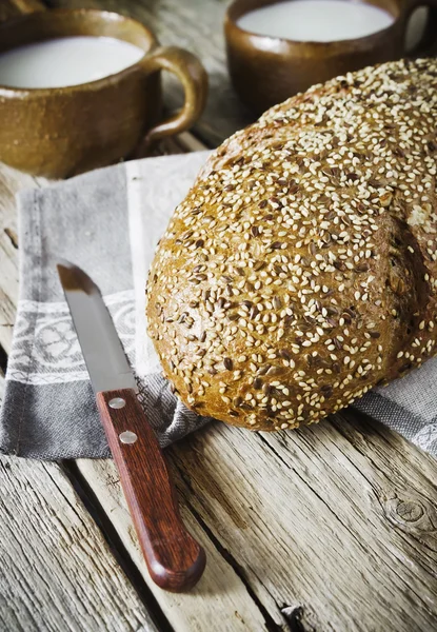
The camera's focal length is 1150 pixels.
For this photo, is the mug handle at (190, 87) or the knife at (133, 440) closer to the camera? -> the knife
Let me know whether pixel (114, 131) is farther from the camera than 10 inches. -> yes
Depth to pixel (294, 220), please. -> about 56.8 centimetres
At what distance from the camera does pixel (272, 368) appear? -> about 55.1 centimetres
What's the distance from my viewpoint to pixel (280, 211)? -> about 57.3 centimetres
